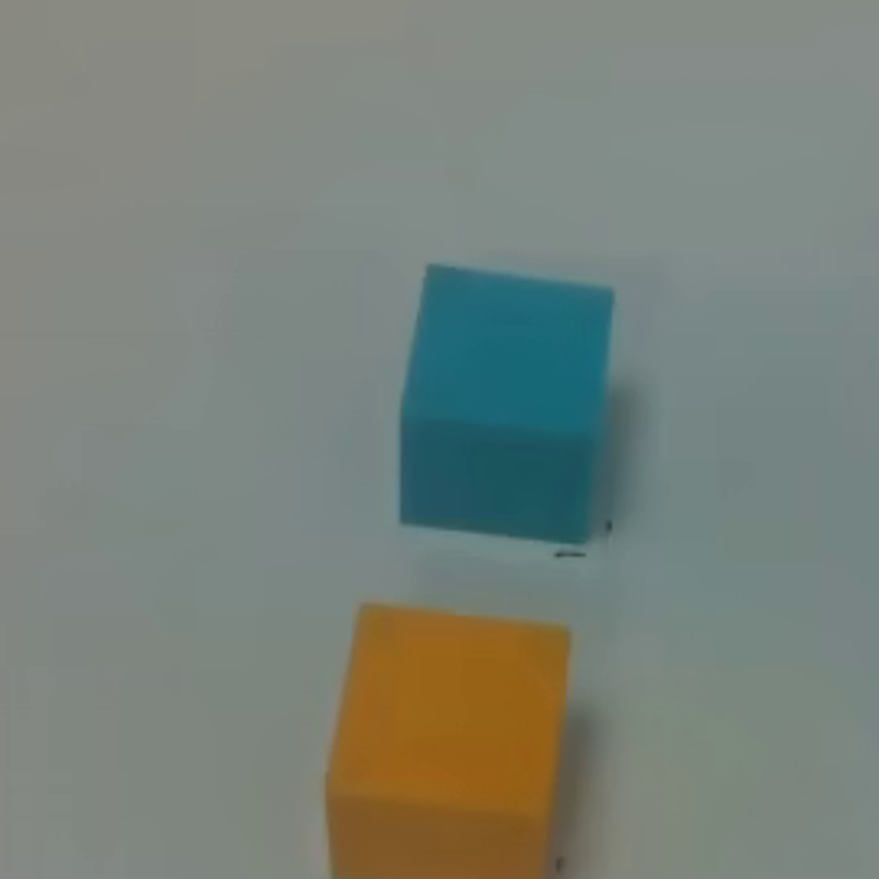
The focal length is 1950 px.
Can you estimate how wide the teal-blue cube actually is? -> Looks like 0.040 m.
